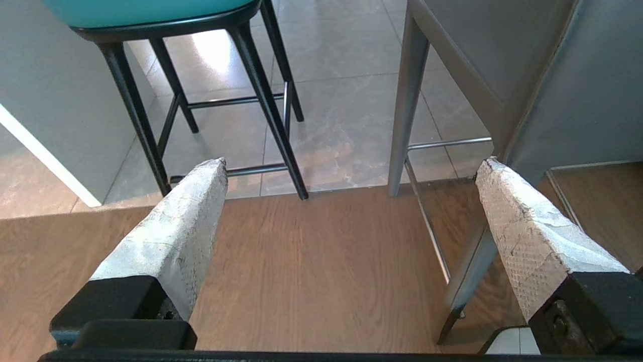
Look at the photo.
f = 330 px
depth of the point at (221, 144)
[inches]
46 in

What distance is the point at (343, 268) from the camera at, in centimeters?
84 cm

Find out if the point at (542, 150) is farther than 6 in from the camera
yes

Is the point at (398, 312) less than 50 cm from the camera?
no

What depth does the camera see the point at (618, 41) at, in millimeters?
211 mm

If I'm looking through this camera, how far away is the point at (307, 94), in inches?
53 in

